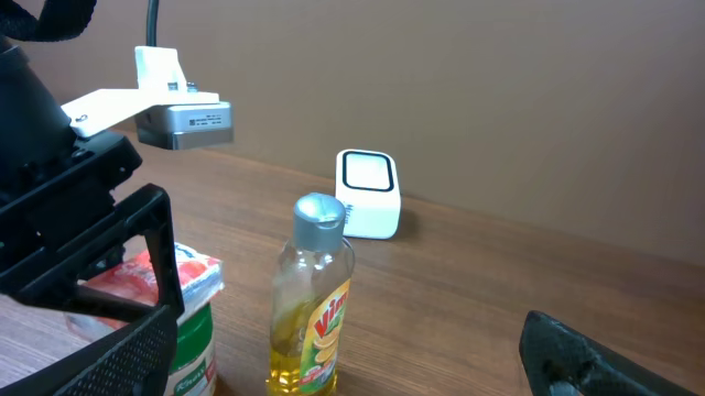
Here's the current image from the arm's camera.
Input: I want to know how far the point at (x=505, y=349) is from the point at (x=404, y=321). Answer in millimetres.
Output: Around 98 millimetres, point to point.
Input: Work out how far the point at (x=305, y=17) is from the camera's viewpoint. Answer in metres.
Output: The depth is 0.564 metres.
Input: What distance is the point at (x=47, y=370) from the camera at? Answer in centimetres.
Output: The camera is 6.3 centimetres from the point at (x=47, y=370).
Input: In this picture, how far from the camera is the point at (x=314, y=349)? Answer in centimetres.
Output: Looks like 23.0 centimetres.
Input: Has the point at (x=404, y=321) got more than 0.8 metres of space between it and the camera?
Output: no
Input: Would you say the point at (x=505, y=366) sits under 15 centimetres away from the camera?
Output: no
